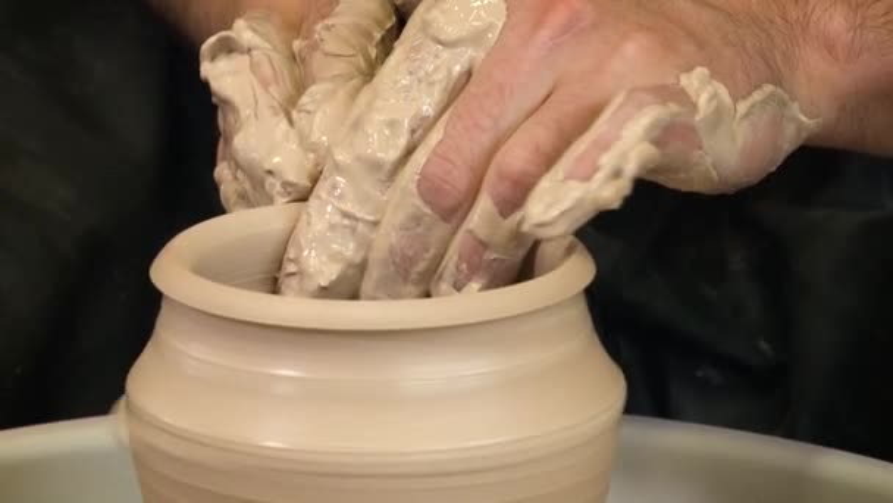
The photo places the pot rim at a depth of 25 inches.
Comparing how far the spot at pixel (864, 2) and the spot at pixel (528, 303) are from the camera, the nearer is the spot at pixel (528, 303).
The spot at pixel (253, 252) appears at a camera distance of 29 inches.
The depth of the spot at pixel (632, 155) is 26 inches.
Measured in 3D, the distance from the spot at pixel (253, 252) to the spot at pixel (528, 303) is 5 inches.
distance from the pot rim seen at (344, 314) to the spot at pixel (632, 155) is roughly 5 inches
